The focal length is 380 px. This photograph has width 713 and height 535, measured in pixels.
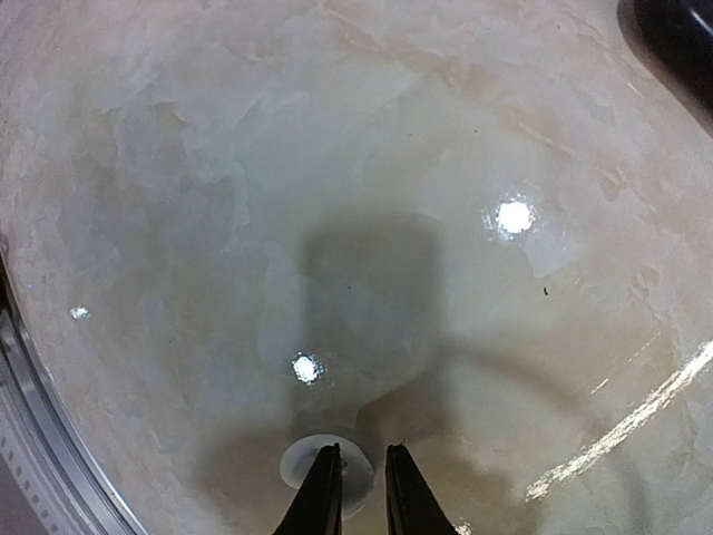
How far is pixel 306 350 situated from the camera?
106 millimetres

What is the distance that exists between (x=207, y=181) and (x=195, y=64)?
0.149 ft

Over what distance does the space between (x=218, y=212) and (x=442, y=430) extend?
0.304 feet

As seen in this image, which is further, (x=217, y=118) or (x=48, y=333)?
(x=48, y=333)

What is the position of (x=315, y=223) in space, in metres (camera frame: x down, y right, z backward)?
(-0.012, -0.012, -0.104)

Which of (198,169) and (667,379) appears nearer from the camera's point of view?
(667,379)

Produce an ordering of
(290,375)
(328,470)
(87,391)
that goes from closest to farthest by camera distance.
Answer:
(328,470) → (290,375) → (87,391)

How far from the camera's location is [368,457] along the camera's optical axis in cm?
10.3

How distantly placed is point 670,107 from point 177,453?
202mm

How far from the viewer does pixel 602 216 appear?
8.7 centimetres

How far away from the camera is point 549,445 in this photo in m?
0.091

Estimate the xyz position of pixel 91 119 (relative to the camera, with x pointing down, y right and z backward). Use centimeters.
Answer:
(-6.2, -11.4, -12.6)

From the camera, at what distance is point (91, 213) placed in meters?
0.126

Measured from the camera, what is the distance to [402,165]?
3.88 inches

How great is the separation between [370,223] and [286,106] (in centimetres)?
4.4

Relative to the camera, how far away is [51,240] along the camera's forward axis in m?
0.134

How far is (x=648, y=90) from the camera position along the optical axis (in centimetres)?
8.0

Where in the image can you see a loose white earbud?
(299, 466)
